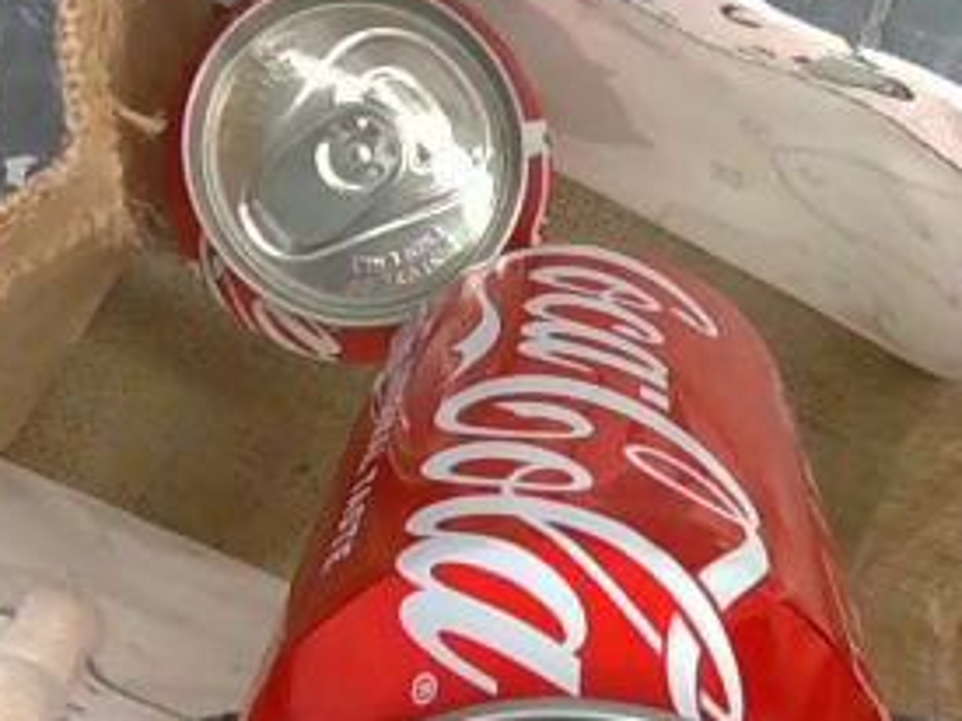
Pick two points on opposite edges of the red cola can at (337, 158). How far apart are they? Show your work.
Real size ≈ 5.9 cm
Edges: (200, 268), (493, 35)
Apparent size = √((493 - 200)² + (268 - 35)²) = 374 px
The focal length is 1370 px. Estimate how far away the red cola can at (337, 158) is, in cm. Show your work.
Distance from the camera = focal length · real size / apparent size = 1370 · 5.9 / 374 = 21.6 cm
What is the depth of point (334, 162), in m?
0.214
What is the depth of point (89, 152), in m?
0.188
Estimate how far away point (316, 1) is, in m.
0.209
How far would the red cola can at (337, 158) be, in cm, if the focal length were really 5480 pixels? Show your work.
Distance from the camera = focal length · real size / apparent size = 5480 · 5.9 / 374 = 86.4 cm
